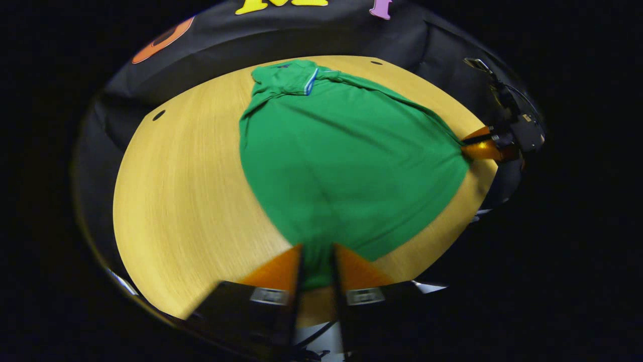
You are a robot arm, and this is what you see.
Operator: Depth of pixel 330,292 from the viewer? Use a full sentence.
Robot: Measured from the camera, pixel 330,292 is 11.7 cm away.
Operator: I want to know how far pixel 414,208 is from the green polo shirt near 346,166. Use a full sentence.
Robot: As the crow flies, pixel 414,208 to the green polo shirt near 346,166 is 9.3 cm.
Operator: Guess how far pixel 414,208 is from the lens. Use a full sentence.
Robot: Pixel 414,208 lies at roughly 15.2 cm from the camera.
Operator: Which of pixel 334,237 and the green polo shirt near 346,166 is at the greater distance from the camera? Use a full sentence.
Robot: Of pixel 334,237 and the green polo shirt near 346,166, the camera is farther from the green polo shirt near 346,166.
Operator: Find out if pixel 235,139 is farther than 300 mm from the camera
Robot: no
